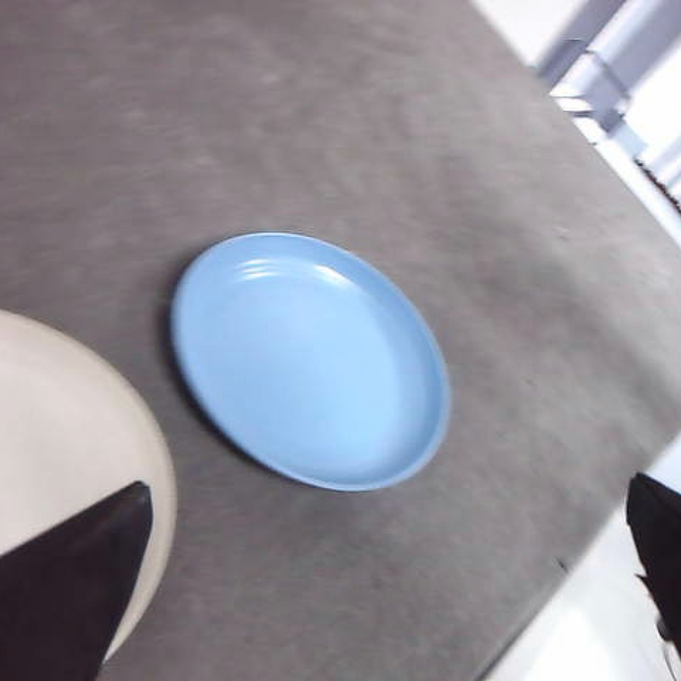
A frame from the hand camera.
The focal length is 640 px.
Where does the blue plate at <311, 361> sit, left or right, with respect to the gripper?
Left.
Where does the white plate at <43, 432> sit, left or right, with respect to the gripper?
Left.
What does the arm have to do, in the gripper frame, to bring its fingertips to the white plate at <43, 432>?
Left 18.0cm / down 8.9cm / forward 18.9cm.
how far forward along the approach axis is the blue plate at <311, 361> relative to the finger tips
31.0cm.
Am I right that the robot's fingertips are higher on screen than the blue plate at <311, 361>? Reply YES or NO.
NO.
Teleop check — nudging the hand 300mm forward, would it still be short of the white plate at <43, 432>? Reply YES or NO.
NO.
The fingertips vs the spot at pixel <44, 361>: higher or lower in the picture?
Lower.
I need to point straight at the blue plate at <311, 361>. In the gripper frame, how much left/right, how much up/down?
Left 5.8cm / down 9.9cm.
